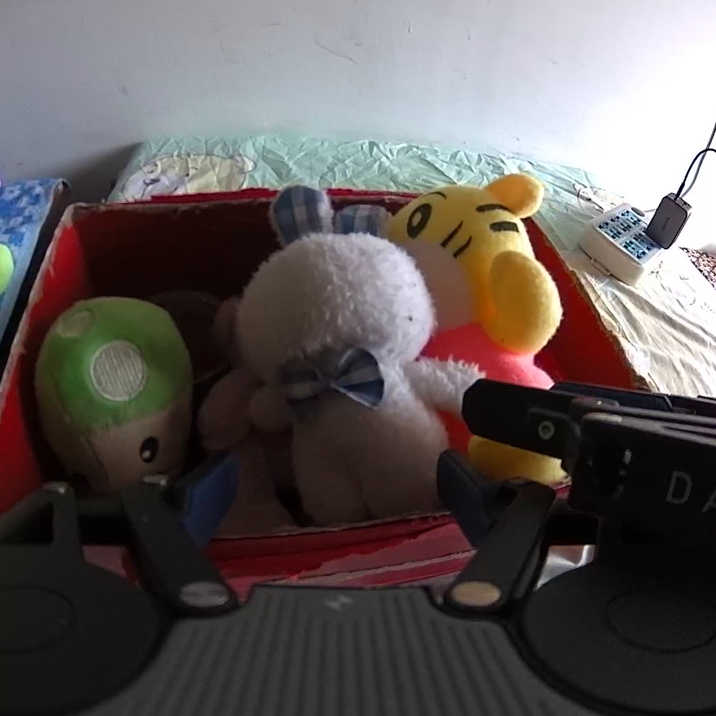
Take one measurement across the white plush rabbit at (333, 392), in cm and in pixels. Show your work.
Physical size ≈ 8.1 cm
Endpoints: (269, 431), (430, 335)
Apparent size = sqrt((430 - 269)^2 + (431 - 335)^2) = 187 px
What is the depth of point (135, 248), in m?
0.25
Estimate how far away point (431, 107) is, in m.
0.59
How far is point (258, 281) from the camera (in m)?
0.18
